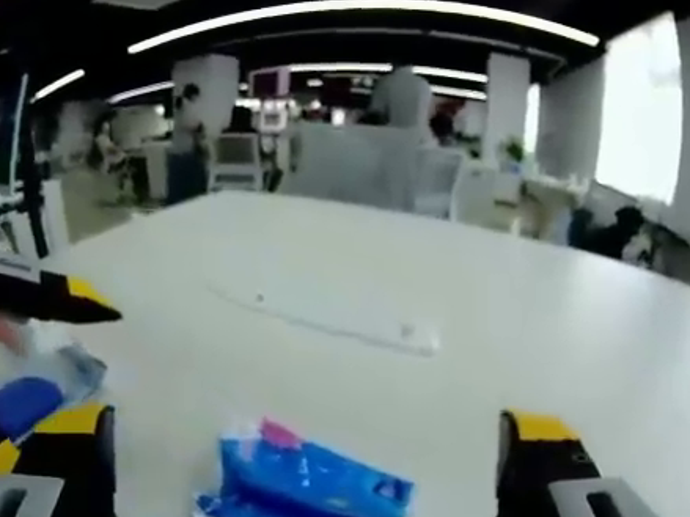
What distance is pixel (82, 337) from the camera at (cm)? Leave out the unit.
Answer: 30.6
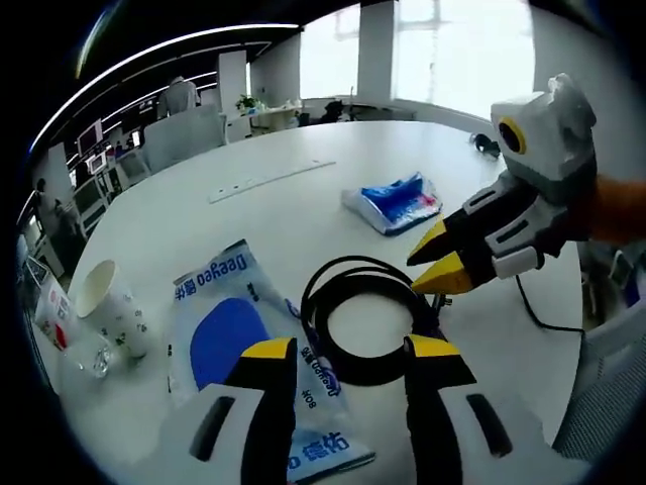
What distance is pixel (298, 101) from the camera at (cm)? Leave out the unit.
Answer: 283.6
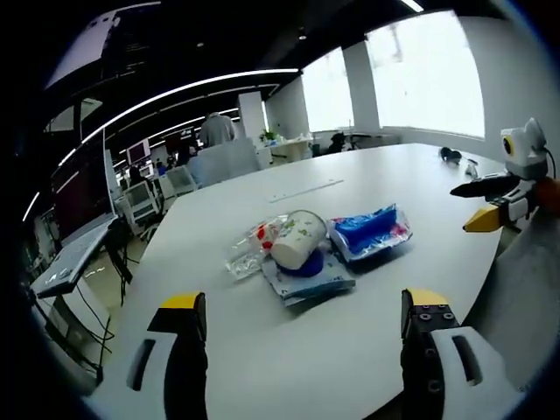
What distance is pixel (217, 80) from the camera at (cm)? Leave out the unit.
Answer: 340.3
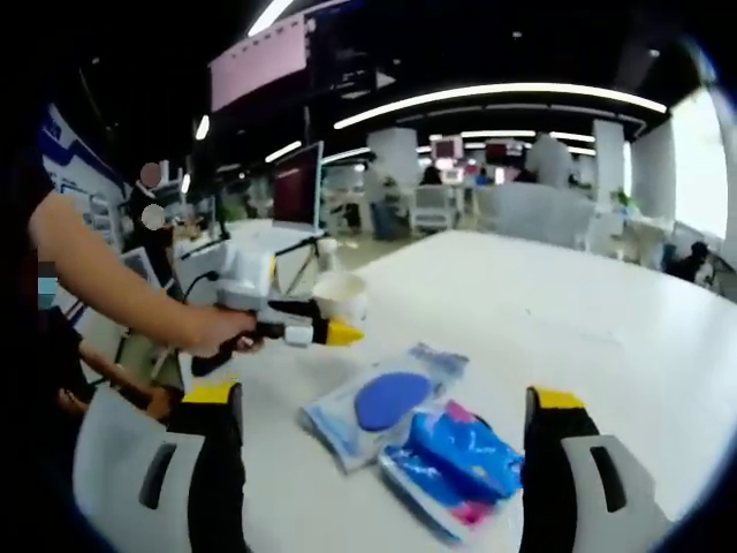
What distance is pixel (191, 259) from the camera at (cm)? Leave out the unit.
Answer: 126.8
